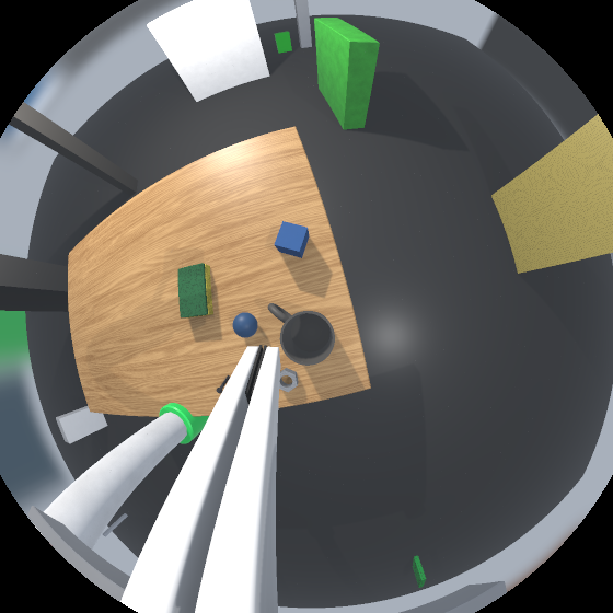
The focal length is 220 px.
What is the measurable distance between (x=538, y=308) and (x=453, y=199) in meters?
0.962

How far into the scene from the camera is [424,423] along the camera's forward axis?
92.9cm

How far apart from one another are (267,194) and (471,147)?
5.458 ft

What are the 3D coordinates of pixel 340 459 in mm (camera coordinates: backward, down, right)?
(-957, 818, 185)

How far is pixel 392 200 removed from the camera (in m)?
0.972

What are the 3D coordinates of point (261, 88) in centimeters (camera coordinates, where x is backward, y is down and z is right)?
(-106.0, -171.0, -35.6)

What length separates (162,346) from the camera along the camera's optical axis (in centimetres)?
36.2

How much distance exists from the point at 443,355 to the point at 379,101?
67.42 inches

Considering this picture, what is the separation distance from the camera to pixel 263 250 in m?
0.350

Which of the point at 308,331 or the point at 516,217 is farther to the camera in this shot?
the point at 516,217

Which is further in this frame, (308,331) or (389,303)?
(389,303)

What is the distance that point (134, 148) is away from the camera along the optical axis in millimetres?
1142

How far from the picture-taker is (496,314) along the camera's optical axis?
90.9 centimetres

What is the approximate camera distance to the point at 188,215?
365 mm

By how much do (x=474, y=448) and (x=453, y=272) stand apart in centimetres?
113.8

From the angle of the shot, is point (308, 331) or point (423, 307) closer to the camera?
point (308, 331)

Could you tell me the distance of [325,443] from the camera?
3.169 ft
